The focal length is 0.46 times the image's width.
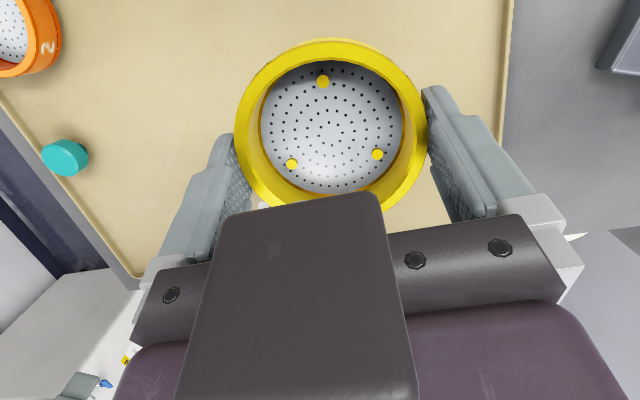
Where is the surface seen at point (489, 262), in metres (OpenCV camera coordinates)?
(0.035, 0.013, 0.063)

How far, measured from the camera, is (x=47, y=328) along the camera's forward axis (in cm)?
120.7

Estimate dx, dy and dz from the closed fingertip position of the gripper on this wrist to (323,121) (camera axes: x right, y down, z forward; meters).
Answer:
(-0.003, -0.007, 0.002)

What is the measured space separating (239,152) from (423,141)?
85mm

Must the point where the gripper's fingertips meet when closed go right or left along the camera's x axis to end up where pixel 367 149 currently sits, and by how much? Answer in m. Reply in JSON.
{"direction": "right", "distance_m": 0.021}

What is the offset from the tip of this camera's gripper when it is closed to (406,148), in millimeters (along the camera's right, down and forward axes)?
(38, 7, -3)

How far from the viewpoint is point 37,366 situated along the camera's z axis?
41.46 inches

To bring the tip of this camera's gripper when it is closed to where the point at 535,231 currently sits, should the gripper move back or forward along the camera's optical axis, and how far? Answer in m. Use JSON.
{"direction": "back", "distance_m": 0.078}

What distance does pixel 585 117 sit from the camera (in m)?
0.276

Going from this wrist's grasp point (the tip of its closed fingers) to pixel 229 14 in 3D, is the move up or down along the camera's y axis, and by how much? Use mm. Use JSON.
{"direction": "up", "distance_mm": 116}

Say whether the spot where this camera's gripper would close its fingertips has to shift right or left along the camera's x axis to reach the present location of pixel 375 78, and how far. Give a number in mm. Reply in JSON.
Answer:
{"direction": "right", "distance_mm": 22}

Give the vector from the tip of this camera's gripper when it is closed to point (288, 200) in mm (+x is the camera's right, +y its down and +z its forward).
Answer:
(-22, 33, 9)

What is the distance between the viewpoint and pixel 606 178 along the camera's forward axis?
30.7 cm

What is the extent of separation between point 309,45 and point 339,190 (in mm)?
82

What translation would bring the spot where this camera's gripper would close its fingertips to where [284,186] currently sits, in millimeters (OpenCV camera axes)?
(-25, 26, 17)

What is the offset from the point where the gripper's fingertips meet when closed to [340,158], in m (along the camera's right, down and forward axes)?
(0.006, 0.010, 0.012)

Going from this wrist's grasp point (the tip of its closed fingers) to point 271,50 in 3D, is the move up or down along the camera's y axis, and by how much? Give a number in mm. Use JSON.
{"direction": "up", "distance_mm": 93}

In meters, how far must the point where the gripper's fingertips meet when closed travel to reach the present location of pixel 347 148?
0.015

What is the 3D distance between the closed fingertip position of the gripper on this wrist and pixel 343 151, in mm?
15

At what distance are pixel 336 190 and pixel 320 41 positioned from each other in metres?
0.081
